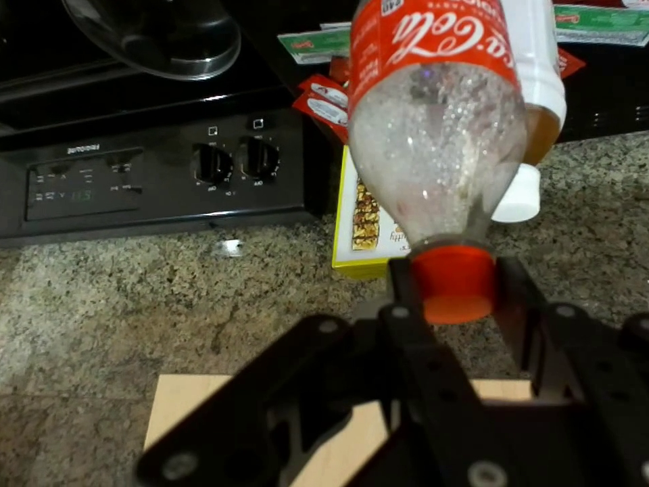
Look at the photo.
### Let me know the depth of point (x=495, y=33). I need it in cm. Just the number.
17.9

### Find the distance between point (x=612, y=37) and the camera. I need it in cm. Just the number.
39.4

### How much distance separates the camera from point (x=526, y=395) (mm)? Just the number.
263

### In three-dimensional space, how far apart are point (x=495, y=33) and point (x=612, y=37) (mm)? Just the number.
293

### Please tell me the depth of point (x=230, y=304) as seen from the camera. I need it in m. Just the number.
0.725

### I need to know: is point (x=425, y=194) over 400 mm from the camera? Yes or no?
No.

